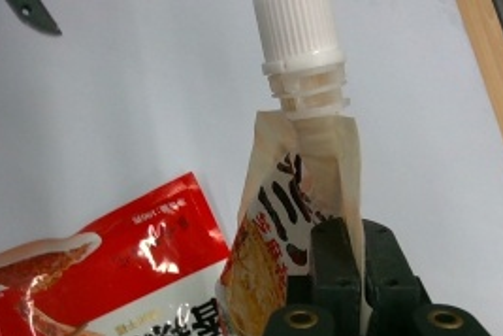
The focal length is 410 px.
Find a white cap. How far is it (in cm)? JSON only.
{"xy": [294, 21], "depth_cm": 8.7}
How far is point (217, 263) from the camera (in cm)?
28.9
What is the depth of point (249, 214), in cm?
16.8
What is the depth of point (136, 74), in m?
0.317
